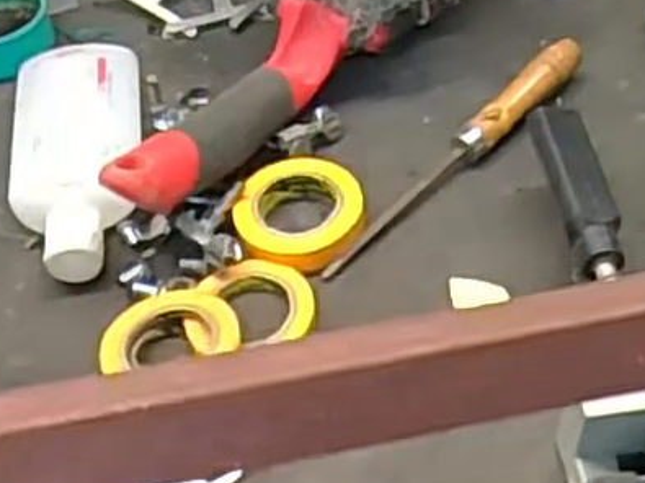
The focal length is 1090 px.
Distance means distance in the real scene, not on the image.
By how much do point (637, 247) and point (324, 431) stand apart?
24.7 cm

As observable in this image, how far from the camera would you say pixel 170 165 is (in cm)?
49.3

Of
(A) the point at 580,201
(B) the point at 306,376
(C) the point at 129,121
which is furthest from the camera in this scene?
(C) the point at 129,121

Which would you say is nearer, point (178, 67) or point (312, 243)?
point (312, 243)

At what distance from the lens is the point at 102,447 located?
0.30 metres

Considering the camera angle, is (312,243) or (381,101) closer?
(312,243)

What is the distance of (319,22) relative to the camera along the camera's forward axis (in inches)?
22.45

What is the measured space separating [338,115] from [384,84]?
0.04m

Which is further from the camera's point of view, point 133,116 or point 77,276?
point 133,116

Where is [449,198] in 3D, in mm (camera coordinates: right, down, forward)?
(63, -21, 533)

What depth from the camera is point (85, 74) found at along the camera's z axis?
57.9 cm

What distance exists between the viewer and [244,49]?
63.1cm

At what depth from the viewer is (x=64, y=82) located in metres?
0.58

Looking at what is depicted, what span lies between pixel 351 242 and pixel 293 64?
0.373 ft

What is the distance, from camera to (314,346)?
0.31m

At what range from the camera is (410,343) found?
12.29 inches

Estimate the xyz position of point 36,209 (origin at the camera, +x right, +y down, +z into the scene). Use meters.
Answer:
(-0.136, -0.015, 0.539)

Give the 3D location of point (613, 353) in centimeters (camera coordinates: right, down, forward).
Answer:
(8.5, 3.3, 30.9)

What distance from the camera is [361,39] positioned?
0.56 m

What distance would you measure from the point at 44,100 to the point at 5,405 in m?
0.29

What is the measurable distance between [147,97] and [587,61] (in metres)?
0.24

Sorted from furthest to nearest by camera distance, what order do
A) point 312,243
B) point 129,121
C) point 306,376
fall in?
point 129,121, point 312,243, point 306,376

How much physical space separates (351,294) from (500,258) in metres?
0.07
